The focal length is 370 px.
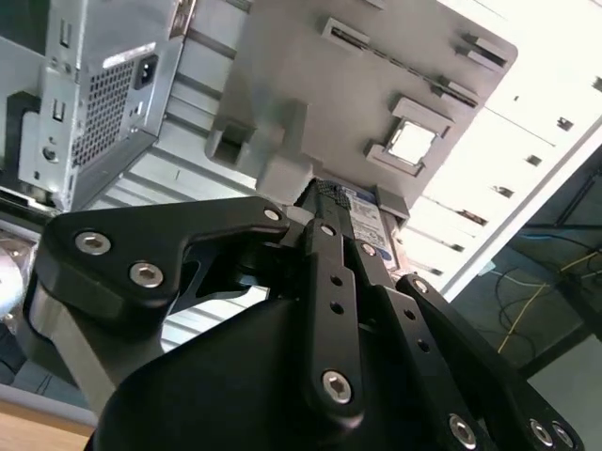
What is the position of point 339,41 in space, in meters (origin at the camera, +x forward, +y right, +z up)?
(0.290, 0.031, 0.142)

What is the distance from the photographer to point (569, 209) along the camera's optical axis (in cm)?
123.1

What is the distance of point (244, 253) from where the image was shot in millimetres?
113

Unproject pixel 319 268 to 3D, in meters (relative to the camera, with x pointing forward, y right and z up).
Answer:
(0.098, 0.005, -0.012)

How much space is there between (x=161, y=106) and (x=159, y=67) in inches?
1.48

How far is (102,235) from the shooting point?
0.257 ft

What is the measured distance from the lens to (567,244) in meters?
1.316

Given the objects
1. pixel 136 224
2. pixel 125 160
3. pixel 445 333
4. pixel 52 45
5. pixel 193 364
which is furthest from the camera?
pixel 125 160

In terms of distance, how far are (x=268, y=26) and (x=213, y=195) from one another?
0.580 ft

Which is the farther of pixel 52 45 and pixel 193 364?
pixel 52 45

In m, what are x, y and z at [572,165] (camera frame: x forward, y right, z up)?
(0.363, 0.269, 0.056)

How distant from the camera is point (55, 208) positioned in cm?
21.9

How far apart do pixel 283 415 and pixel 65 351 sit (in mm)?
46

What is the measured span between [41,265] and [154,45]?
22.7 centimetres

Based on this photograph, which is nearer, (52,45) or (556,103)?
(52,45)

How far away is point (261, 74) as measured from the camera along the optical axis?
1.072ft

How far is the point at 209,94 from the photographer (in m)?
0.344

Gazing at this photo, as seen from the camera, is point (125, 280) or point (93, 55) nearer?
point (125, 280)

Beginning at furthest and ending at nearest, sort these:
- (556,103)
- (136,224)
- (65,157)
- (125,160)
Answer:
(556,103) > (125,160) > (65,157) > (136,224)

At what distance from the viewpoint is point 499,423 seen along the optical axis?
0.086 meters

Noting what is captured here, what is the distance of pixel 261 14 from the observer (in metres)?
0.301

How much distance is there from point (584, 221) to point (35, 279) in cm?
159.2
